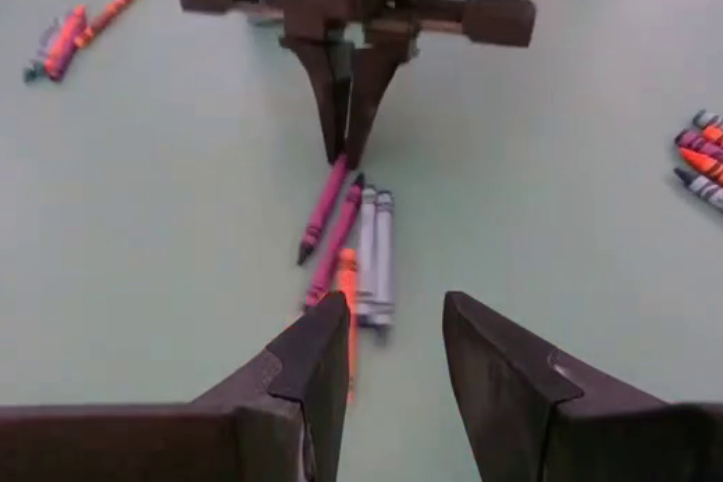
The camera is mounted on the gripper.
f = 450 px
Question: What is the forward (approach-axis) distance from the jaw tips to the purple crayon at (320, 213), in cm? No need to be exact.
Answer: Still 17 cm.

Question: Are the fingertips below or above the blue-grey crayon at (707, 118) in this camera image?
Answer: In the camera image, the fingertips are below the blue-grey crayon at (707, 118).

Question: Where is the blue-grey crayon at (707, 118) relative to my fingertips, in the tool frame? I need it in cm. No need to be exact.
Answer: It's 20 cm right, 3 cm up and 18 cm forward in the gripper's frame.

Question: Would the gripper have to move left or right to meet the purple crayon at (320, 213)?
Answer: Easy: left.

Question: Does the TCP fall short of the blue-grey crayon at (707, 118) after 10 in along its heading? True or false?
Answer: False

